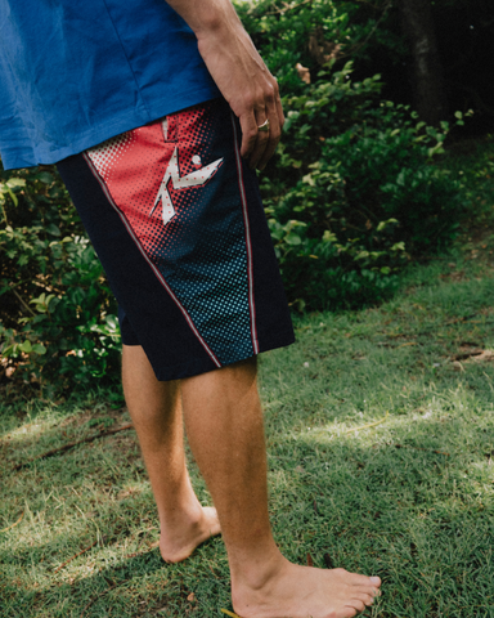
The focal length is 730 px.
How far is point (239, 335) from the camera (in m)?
1.329
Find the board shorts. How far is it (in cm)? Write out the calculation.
Pixel: (184, 241)
Opposite edges: (140, 128), (225, 365)
Apparent size = √((225 − 140)² + (365 − 128)²) = 252 px
Actual size ≈ 45.0 cm
Distance = focal length × actual size / apparent size = 730 × 45.0 / 252 = 130.4 cm
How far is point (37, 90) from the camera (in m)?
1.306
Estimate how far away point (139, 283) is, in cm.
132.8
